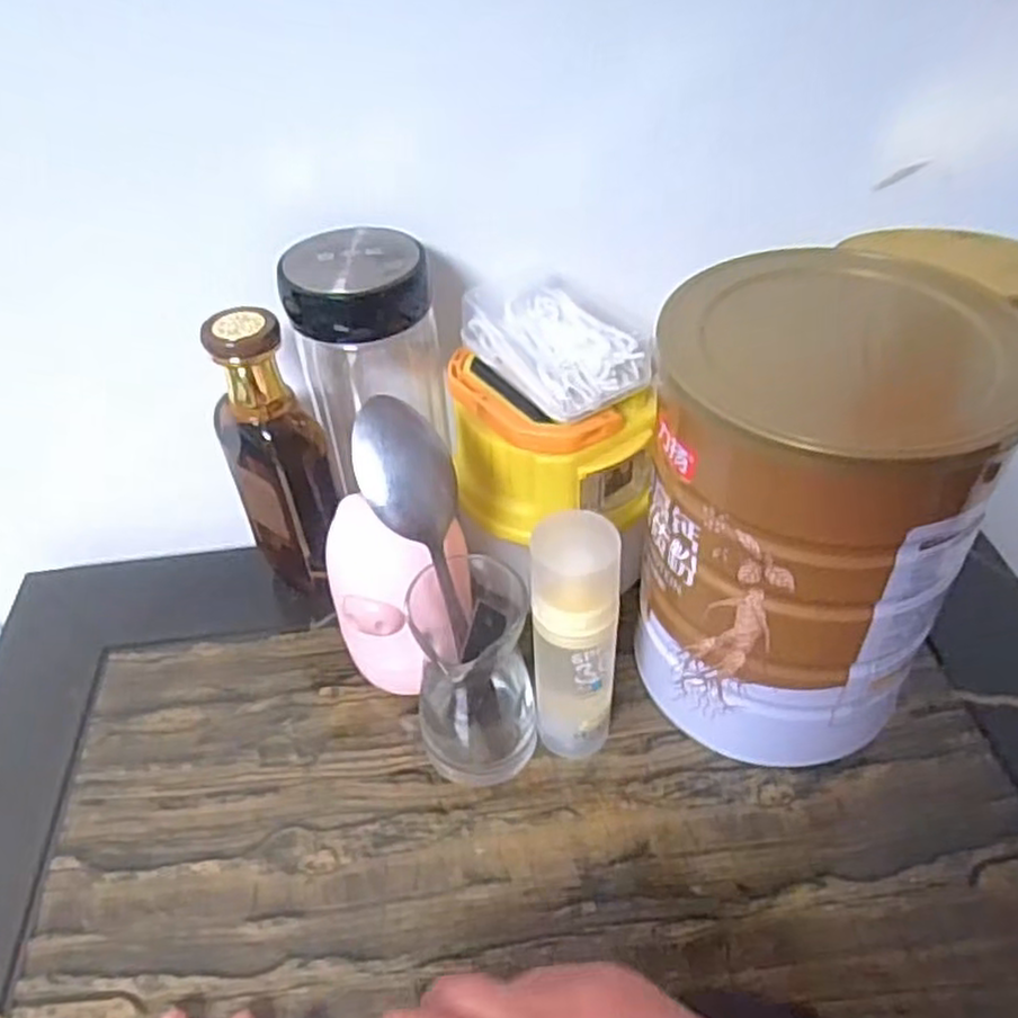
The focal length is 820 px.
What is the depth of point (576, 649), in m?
0.330
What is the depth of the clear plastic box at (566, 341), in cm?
37.1
